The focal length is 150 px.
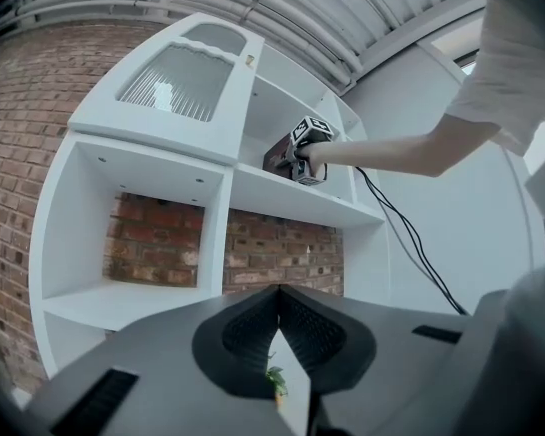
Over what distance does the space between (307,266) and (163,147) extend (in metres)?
0.70

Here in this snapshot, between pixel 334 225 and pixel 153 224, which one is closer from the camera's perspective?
pixel 153 224

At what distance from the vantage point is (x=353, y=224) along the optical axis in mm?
684

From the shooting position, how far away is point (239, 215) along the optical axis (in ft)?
1.84

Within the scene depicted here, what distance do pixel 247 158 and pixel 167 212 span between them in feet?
1.13

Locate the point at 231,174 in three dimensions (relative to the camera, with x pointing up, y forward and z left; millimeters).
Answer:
(72, 239, 68)

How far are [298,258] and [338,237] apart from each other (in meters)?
0.35

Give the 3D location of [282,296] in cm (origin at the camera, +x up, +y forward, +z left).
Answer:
(-5.7, 10.2, -0.7)

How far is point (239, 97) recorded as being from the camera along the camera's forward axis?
254 mm

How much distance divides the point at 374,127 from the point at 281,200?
3.830 feet

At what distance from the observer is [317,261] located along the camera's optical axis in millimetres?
743

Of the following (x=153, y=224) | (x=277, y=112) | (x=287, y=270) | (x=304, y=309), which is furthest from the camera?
(x=287, y=270)

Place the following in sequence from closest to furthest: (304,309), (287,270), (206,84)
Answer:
(304,309)
(206,84)
(287,270)

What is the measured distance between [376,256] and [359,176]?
41.4 cm

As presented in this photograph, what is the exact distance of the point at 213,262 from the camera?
0.20 meters

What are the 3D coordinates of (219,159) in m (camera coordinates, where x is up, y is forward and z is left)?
(0.093, 0.225, 0.085)

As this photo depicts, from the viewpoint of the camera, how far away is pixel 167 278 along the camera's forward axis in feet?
1.30

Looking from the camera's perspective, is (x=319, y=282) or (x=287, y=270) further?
(x=319, y=282)

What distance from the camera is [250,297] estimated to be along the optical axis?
3.53 inches

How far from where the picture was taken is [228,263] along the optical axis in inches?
20.13

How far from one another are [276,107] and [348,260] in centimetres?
77.3

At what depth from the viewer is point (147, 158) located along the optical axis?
178 mm
